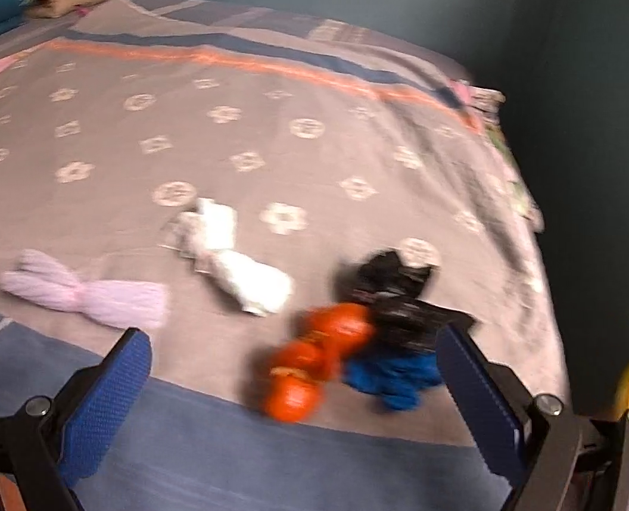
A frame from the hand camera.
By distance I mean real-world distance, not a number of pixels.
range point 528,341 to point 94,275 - 45.5 centimeters
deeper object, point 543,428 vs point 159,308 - Point 159,308
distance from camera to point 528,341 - 34.8 centimeters
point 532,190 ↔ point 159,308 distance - 137.5 centimeters
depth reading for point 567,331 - 79.8 centimeters
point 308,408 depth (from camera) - 24.1 centimeters
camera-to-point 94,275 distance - 30.8 centimeters
